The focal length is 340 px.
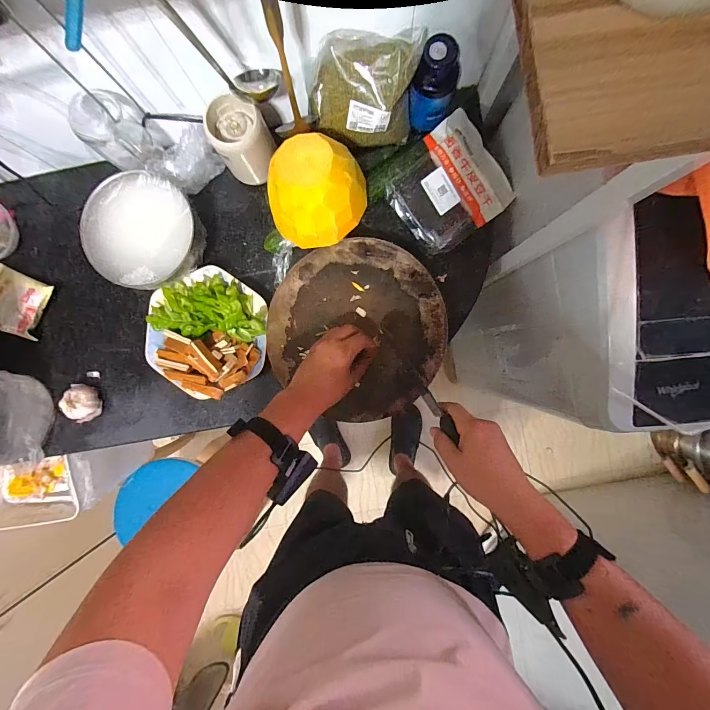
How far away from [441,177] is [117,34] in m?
0.438

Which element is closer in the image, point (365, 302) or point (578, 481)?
point (365, 302)

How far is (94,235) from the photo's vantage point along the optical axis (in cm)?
51.6

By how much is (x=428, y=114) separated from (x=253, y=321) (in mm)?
416

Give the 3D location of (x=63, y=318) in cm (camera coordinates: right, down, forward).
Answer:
(-51.7, -6.4, 60.4)

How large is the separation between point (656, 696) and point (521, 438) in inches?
47.71

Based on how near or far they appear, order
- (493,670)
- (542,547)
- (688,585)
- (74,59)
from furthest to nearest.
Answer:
(688,585) → (74,59) → (542,547) → (493,670)

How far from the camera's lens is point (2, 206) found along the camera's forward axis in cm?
59.0

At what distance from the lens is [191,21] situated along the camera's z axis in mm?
386

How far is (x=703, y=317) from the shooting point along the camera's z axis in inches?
16.36

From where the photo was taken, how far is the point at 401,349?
532 millimetres

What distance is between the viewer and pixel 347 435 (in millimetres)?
1382

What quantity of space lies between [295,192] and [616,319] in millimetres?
433

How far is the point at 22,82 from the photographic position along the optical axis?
43.1 cm

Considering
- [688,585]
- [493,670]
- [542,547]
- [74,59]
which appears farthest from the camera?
[688,585]

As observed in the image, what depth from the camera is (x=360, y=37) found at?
0.425 m

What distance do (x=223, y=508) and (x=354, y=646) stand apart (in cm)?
16.5

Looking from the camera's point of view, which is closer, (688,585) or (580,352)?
(580,352)

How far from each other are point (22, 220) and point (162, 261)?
323 mm

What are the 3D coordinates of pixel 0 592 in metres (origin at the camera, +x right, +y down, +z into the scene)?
(-0.833, 0.559, 0.801)

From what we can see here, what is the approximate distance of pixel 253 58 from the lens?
1.457ft

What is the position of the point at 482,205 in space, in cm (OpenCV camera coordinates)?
(20.6, -24.3, 55.3)

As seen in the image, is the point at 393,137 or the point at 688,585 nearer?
the point at 393,137
